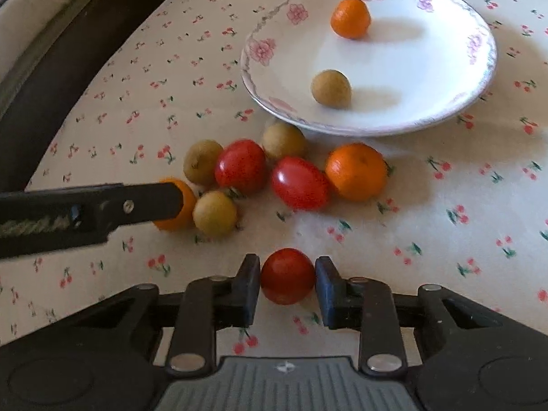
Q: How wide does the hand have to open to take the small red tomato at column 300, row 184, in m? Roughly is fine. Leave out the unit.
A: 0.03
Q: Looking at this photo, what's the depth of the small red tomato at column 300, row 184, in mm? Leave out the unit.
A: 180
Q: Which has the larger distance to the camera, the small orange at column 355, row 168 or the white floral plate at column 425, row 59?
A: white floral plate
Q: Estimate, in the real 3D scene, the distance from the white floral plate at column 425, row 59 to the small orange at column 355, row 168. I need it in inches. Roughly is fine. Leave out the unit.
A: 5
